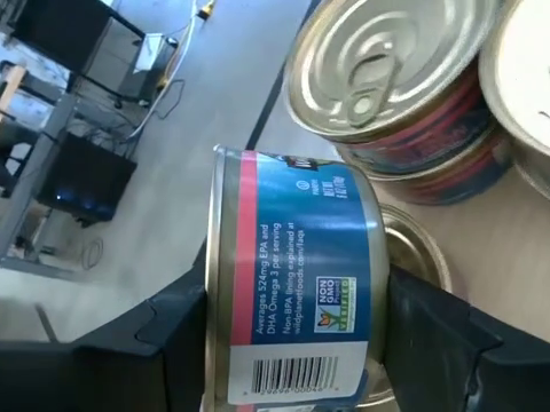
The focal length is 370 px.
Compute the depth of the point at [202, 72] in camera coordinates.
roughly 91.0 inches
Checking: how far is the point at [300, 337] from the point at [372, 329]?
roughly 0.7 inches
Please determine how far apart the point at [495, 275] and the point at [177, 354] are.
roughly 6.1 inches
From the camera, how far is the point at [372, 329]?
roughly 3.4 inches
